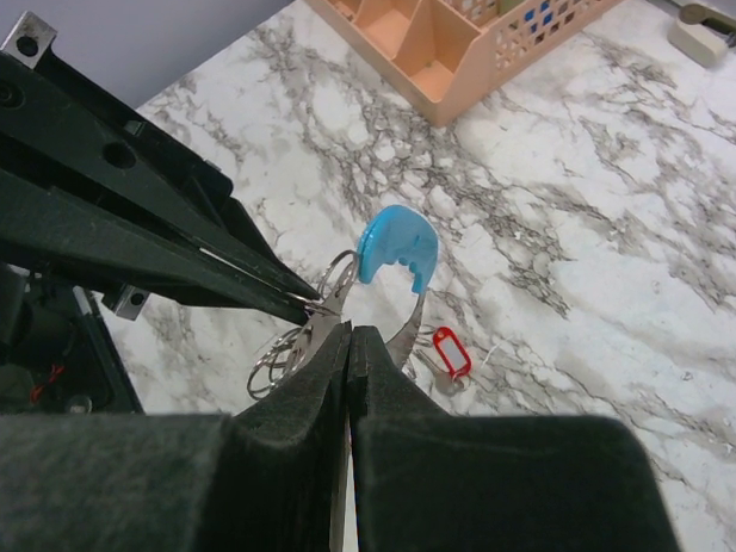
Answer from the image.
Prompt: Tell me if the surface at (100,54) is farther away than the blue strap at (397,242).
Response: yes

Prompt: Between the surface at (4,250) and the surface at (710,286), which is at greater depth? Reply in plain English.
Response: The surface at (710,286), it's more distant.

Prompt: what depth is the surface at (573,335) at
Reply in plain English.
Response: 409 millimeters or so.

